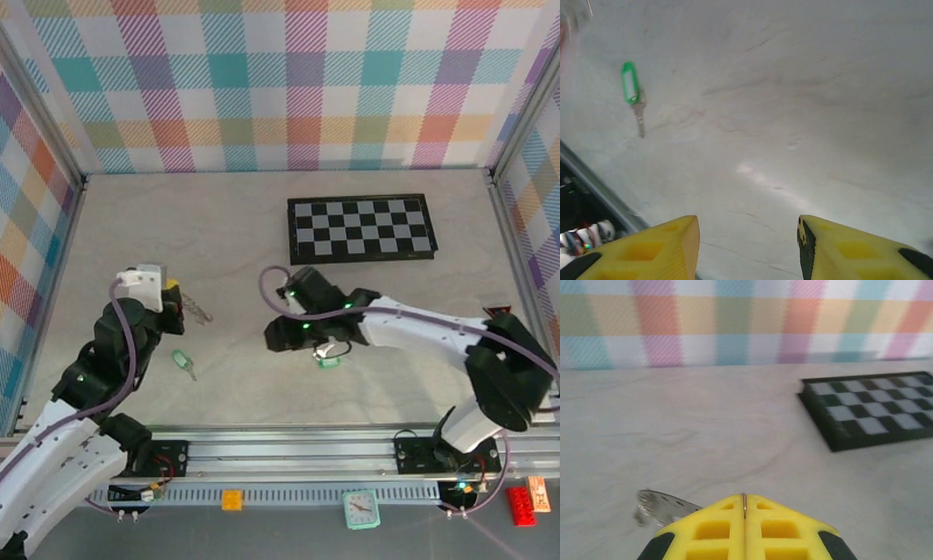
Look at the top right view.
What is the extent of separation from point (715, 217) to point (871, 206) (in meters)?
0.130

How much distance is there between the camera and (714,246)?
21.5 centimetres

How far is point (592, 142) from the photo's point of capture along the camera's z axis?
12.29 inches

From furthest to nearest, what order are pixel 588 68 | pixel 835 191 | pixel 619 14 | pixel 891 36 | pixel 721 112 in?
pixel 588 68, pixel 619 14, pixel 721 112, pixel 835 191, pixel 891 36

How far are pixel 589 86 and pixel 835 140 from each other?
31.5 centimetres

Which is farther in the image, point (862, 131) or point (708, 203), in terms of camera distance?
point (708, 203)

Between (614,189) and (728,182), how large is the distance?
18.3cm

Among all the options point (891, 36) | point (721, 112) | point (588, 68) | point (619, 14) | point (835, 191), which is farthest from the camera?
point (588, 68)

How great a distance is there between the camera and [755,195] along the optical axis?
188 millimetres

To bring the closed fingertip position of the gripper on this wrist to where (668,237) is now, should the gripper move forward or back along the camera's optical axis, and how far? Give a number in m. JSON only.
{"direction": "back", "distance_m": 0.021}

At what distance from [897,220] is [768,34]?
0.152 meters

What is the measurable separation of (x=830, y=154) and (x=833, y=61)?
6.1 cm

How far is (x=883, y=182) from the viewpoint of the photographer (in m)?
0.140

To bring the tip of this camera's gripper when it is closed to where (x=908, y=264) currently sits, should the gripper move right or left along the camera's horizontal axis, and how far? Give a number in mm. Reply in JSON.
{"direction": "right", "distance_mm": 39}

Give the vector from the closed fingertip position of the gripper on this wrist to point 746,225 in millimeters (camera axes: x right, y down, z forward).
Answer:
(1, 38, 102)

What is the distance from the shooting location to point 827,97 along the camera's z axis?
15.3cm

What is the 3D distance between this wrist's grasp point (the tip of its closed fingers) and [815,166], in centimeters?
8.6

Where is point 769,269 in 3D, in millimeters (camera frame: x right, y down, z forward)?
(21, 106, 187)

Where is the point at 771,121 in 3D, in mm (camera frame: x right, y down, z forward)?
(21, -15, 175)

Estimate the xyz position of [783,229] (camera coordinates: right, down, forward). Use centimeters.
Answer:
(3.1, 7.0, 17.8)

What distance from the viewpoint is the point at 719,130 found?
20.0 cm

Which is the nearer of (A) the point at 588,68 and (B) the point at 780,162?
(B) the point at 780,162

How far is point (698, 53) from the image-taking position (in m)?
0.205

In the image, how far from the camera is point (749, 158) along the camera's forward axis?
188 mm

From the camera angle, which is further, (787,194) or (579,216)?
(579,216)

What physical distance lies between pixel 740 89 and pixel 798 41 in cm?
5.6

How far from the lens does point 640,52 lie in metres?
0.244
